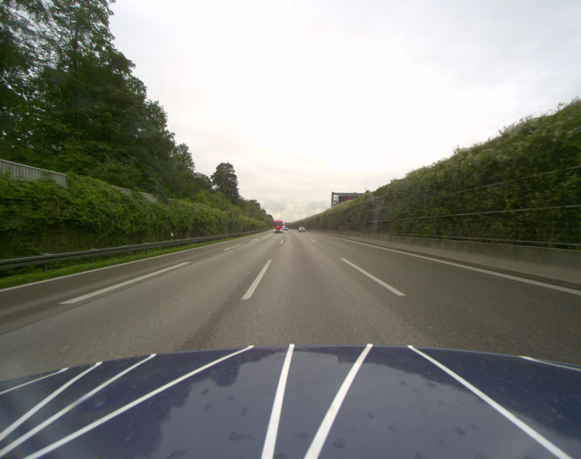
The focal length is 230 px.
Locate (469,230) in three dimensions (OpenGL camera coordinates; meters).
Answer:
(7.36, -0.05, -9.40)

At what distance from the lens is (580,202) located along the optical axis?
5874 millimetres

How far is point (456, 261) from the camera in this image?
9003mm

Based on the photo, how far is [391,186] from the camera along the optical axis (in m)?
17.4

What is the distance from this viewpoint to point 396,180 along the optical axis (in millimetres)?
16093

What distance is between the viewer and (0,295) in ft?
21.5

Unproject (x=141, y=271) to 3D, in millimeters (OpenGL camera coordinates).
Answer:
(-6296, -1766, -9799)

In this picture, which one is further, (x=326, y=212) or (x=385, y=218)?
(x=326, y=212)

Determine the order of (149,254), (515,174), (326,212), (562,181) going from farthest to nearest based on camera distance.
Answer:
(326,212) → (149,254) → (515,174) → (562,181)

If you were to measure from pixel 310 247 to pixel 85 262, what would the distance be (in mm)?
13949

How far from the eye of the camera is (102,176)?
14.3 m

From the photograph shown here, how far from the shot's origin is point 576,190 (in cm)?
578

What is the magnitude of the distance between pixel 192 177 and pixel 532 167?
69372 mm

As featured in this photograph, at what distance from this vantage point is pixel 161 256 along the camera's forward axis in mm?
15294

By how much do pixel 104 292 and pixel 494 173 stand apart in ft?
43.6

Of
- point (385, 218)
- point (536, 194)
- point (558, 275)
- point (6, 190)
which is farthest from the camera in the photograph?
point (385, 218)

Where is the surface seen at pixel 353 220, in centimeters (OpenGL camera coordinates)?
(735, 104, -2667)

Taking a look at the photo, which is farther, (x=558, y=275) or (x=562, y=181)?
(x=562, y=181)

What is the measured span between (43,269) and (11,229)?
1.81 metres

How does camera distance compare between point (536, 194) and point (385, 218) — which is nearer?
point (536, 194)

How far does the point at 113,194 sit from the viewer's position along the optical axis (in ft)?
44.9

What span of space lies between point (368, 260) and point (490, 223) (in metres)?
4.78

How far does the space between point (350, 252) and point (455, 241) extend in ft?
18.1
